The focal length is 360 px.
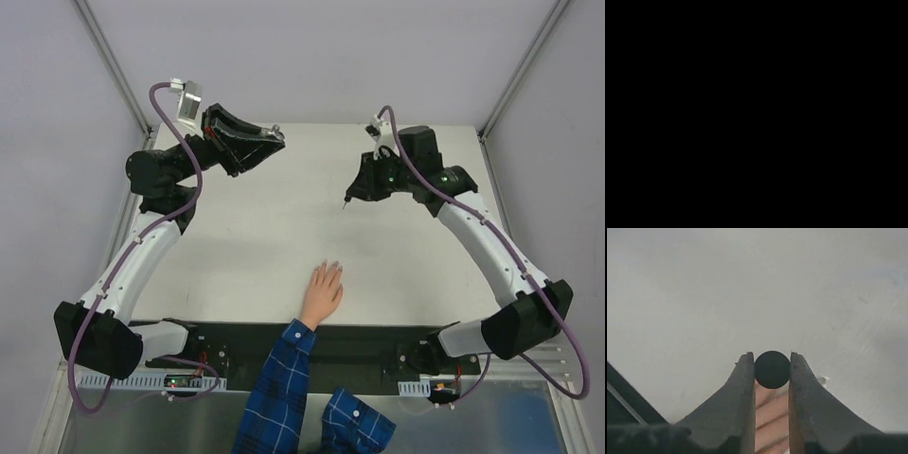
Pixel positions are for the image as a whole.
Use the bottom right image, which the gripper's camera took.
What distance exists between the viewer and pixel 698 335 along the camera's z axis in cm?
45.7

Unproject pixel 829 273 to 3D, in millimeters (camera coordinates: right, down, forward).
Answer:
(78, -72, 384)

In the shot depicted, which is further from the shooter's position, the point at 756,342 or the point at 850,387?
the point at 756,342

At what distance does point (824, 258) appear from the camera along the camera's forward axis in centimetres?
38.6

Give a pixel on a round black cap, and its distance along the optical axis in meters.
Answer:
(773, 368), 0.132 meters

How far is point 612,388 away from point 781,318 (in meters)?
0.28

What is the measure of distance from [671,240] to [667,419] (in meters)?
0.23

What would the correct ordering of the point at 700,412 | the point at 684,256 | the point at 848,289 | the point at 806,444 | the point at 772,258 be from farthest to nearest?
1. the point at 684,256
2. the point at 772,258
3. the point at 848,289
4. the point at 700,412
5. the point at 806,444

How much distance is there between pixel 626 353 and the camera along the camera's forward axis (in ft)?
1.67

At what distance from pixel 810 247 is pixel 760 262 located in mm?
61

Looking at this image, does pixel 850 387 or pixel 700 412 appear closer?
pixel 700 412

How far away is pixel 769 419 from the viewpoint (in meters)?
0.39

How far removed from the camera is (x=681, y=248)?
46.5 cm

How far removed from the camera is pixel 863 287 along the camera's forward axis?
0.37 m

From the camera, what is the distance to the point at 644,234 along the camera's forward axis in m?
0.49

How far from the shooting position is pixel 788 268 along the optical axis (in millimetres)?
404

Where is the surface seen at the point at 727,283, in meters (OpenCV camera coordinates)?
(-0.036, -0.070, 0.438)

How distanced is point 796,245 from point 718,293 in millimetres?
112
